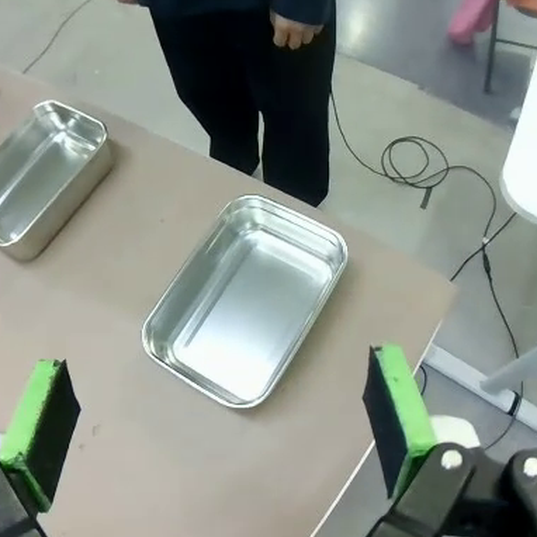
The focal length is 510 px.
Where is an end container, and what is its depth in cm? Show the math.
Position in the image: (248, 295)
Endpoints: (191, 384), (299, 213)
Size in pixels = sqrt((299 - 191)^2 + (384 - 213)^2) = 202 px
Actual size: about 19.0 cm
Depth = focal length * actual size / size in pixels = 510 * 19.0 / 202 = 48.0 cm
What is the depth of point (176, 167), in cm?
57.9
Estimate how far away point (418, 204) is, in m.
1.50
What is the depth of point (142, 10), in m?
2.15
